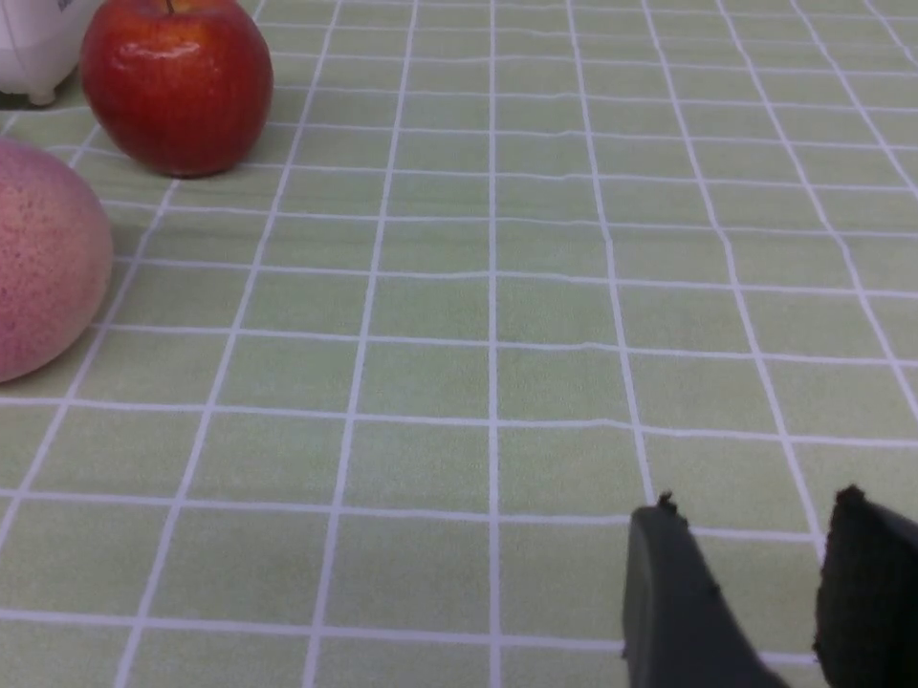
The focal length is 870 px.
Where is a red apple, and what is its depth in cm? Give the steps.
Pixel: (175, 53)
Edge pixels: (83, 88), (273, 88)
Span in pixels = 273 − 83 = 190 px
True span ≈ 7.8 cm
Depth = focal length × true span ÷ span in pixels = 870 × 7.8 ÷ 190 = 35.7 cm
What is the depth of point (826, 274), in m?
0.35
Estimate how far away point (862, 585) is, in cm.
9.8
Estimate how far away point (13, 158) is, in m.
0.27
